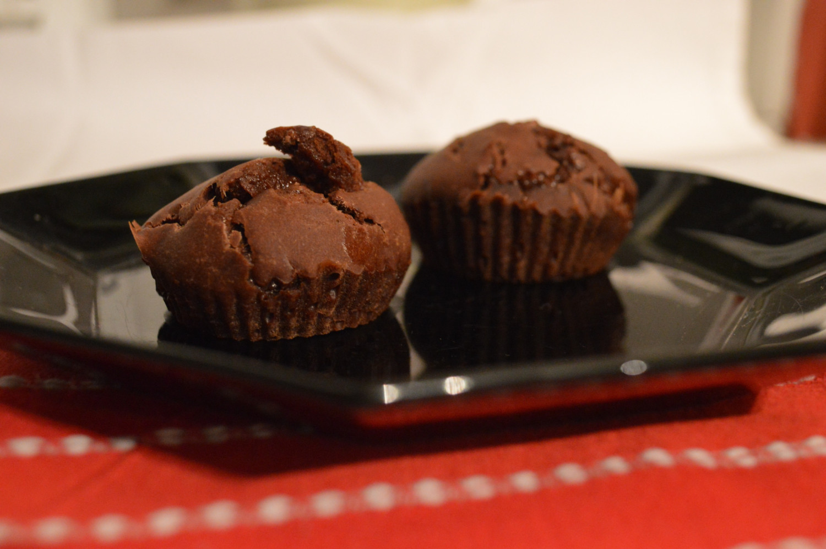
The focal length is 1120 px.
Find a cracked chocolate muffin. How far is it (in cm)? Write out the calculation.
Location: (280, 245)
Edge pixels: (151, 267), (404, 223)
Size in the image = √((404 − 151)² + (267 − 223)²) = 257 px
True size ≈ 6.4 cm
Distance = focal length × true size / size in the image = 1120 × 6.4 / 257 = 27.9 cm
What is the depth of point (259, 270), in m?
0.272
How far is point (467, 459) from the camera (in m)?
0.234
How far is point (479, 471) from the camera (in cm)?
23.1
